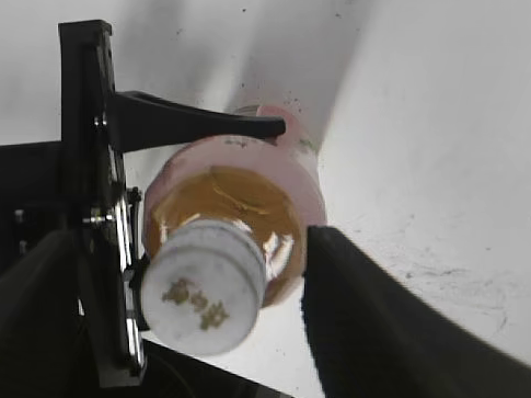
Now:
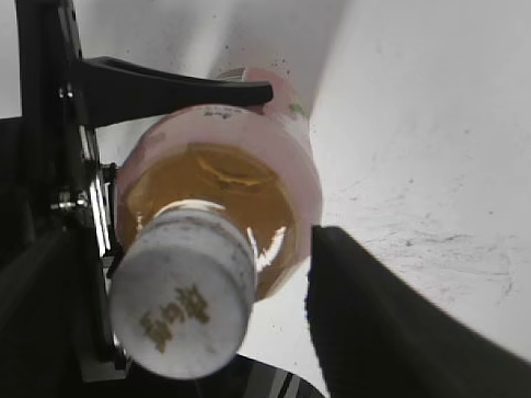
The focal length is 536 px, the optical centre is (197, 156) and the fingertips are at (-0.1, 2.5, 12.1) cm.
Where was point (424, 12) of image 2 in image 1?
[426, 60]
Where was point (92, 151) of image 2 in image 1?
[119, 174]
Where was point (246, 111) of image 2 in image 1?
[261, 141]
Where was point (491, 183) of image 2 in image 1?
[488, 221]
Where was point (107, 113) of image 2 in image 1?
[137, 139]
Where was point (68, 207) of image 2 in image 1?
[98, 221]
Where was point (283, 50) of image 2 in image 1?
[295, 90]
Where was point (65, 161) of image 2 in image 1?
[97, 181]
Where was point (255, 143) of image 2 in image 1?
[269, 168]
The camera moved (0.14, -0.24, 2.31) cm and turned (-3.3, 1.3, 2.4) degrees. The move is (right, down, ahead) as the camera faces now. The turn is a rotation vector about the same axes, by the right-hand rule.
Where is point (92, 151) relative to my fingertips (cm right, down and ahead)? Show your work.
In image 1: (119, 174)
Lens distortion: small
Without the rotation = (119, 174) rotated by (3.3, -1.3, -2.4) degrees = (107, 147)
Parallax in x = 107 - 92 = 15 px
Pixels from centre = 107 - 197 = -90 px
Depth = (focal length * move right - pixels from centre * move ahead) / parallax = (536 * 0.14 - (-90) * 2.31) / 15 = (75.04 - (-207.9)) / 15 = 282.94 / 15 = 18.9 cm
Right of the camera = (x - centre x) * depth / focal length = (92 - 197) * 18.9 / 536 = -3.7 cm
Down from the camera = (y - centre y) * depth / focal length = (151 - 156) * 18.9 / 536 = -0.2 cm
From the fingertips = (right, down, depth) - fingertips = (-3.7, -0.2, 18.9) - (-0.1, 2.5, 12.1) = (-3.6, -2.7, 6.8) cm
Would closing now pinch that exact spot? no
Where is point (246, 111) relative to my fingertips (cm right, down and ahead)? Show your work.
In image 1: (261, 141)
Lens distortion: small
Without the rotation = (261, 141) rotated by (3.3, -1.3, -2.4) degrees = (248, 108)
Parallax in y = 108 - 111 = -3 px, too small to triangulate
Estimated depth: about 15.1 cm
Right of the camera = (x - centre x) * depth / focal length = (246 - 197) * 15.1 / 536 = 1.4 cm
Down from the camera = (y - centre y) * depth / focal length = (111 - 156) * 15.1 / 536 = -1.3 cm
From the fingertips = (right, down, depth) - fingertips = (1.4, -1.3, 15.1) - (-0.1, 2.5, 12.1) = (1.5, -3.8, 3.0) cm
Would closing now pinch that exact spot? no
